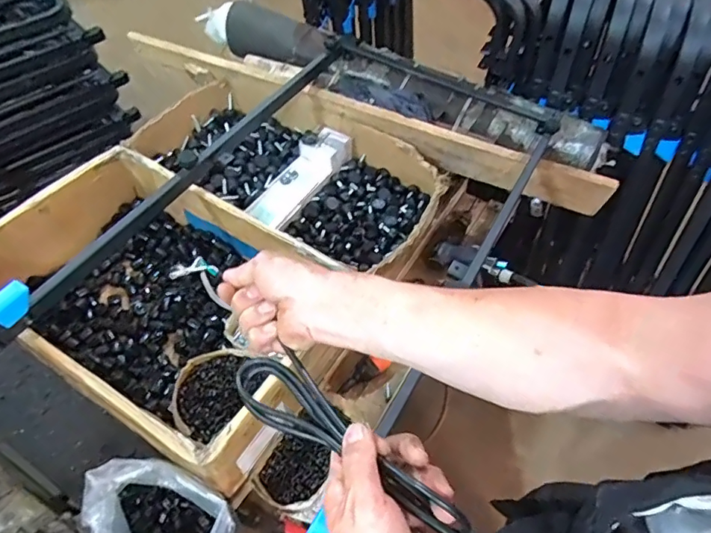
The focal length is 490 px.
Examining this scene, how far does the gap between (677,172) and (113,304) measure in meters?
1.171

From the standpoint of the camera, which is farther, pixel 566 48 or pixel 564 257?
pixel 564 257

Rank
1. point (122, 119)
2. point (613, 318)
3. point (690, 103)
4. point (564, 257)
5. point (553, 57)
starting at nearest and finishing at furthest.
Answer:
point (613, 318) → point (690, 103) → point (553, 57) → point (122, 119) → point (564, 257)

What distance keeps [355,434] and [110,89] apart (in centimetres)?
147.7

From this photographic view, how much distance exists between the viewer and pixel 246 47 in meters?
1.255

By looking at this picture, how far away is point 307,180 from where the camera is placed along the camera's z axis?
101.1 cm

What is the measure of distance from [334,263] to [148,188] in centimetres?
43.7

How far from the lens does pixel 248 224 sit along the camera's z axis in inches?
32.03

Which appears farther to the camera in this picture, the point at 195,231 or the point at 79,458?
the point at 195,231

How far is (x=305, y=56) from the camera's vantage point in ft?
3.815

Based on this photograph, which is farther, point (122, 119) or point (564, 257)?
point (564, 257)

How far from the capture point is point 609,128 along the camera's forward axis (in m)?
1.042

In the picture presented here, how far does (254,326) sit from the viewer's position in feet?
1.527

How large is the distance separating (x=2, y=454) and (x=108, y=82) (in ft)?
3.905

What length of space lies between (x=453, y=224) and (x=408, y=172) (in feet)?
0.499

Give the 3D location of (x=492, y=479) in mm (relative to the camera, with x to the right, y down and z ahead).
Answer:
(372, 579, 1332)

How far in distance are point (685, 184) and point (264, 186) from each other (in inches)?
35.94

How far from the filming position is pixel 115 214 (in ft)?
3.098

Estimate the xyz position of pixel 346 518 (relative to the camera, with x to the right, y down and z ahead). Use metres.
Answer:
(-0.007, 0.178, 0.345)

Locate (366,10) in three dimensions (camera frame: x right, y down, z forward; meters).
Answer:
(0.030, -0.705, 1.352)

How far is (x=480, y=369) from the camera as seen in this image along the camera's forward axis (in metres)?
0.395

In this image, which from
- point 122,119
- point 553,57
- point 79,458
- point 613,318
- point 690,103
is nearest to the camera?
point 613,318

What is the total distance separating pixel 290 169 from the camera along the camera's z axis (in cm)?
101.7
